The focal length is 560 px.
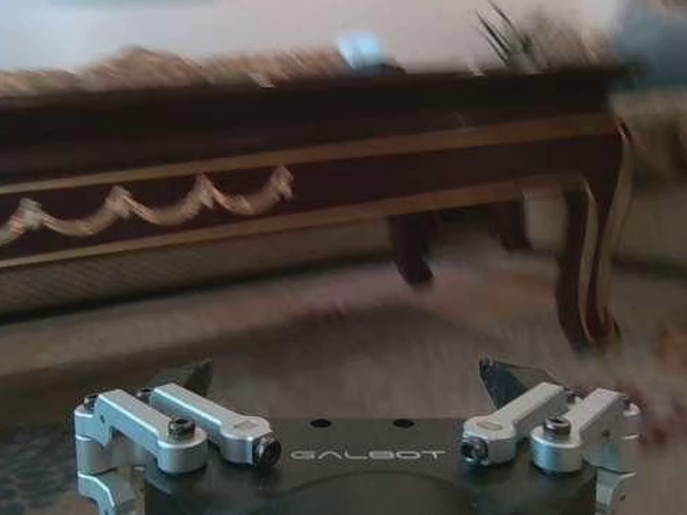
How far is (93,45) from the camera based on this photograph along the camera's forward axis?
2427mm

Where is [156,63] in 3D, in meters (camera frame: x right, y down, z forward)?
(-0.781, -0.811, 2.285)

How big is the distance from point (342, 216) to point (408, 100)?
0.194 m

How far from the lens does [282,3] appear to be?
8.766 feet

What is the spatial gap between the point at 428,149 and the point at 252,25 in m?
2.104

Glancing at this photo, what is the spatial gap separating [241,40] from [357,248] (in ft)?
4.151

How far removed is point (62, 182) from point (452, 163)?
0.552m

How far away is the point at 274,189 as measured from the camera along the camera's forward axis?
77.7 centimetres

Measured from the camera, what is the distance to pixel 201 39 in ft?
8.432

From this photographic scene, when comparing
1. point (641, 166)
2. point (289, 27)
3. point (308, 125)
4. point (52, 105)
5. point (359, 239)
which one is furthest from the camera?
point (289, 27)

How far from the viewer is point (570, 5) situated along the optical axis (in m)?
3.239

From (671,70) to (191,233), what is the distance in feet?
4.590

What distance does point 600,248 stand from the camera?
98.5 centimetres

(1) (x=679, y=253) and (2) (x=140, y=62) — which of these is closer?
(1) (x=679, y=253)

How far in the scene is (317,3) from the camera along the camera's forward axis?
272.6 centimetres

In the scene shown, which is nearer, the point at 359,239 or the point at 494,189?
the point at 494,189

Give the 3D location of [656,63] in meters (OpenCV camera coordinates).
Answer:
(0.832, -0.517, 1.500)

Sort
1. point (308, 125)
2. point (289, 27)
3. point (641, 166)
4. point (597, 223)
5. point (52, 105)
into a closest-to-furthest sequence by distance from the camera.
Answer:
point (52, 105), point (308, 125), point (597, 223), point (641, 166), point (289, 27)

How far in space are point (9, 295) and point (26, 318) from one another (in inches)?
3.57

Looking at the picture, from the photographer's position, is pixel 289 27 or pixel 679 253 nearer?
pixel 679 253

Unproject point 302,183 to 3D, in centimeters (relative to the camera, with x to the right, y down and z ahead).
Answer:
(-5.8, -10.4, 78.9)

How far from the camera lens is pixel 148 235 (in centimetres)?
73.2

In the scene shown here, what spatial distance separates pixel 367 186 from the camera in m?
0.823
